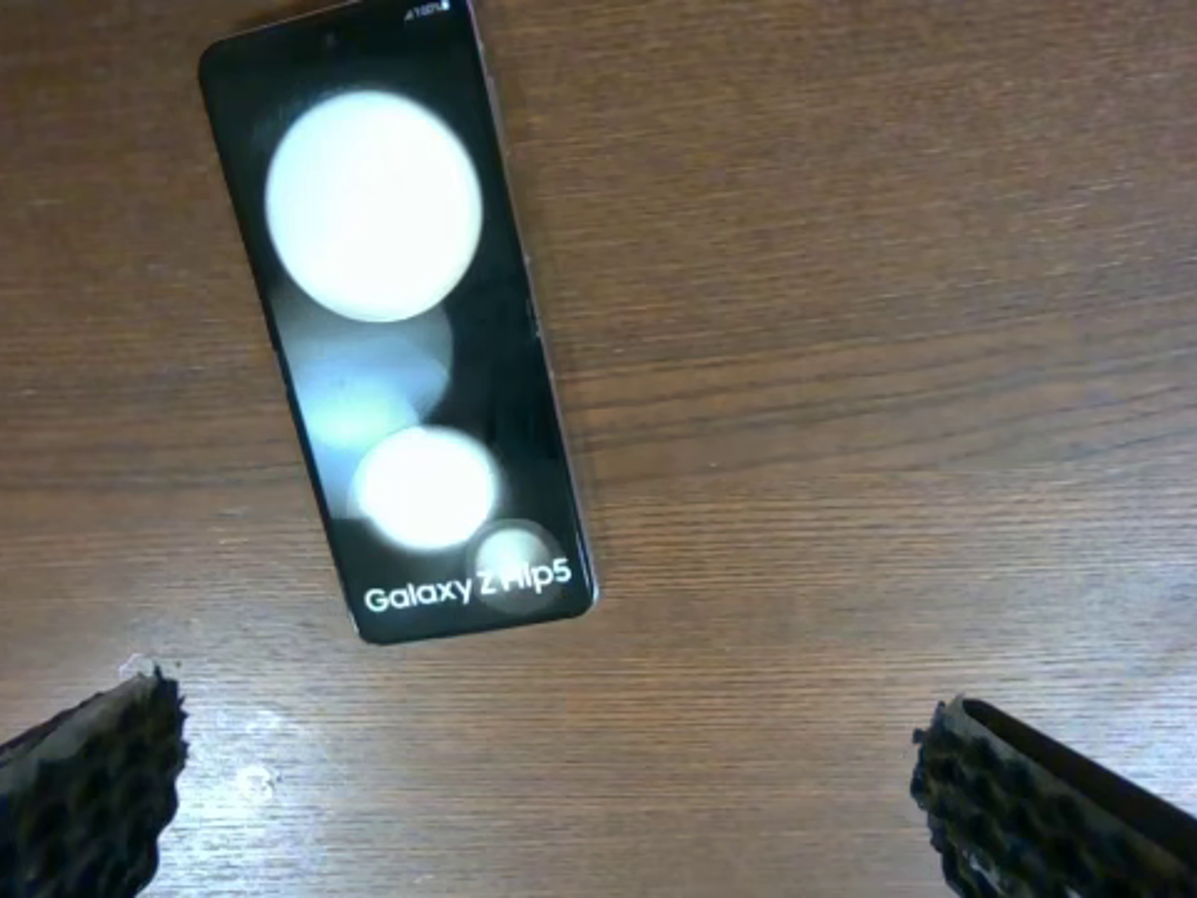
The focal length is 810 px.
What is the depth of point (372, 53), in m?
0.19
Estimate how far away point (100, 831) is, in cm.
8.0
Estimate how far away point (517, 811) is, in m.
0.25
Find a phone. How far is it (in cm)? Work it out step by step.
Location: (347, 91)
Edges: (275, 351), (531, 294)
Apparent span = √((531 - 275)² + (351 - 294)²) = 262 px
Actual span ≈ 6.9 cm
Distance = focal length · actual span / apparent span = 810 · 6.9 / 262 = 21.3 cm
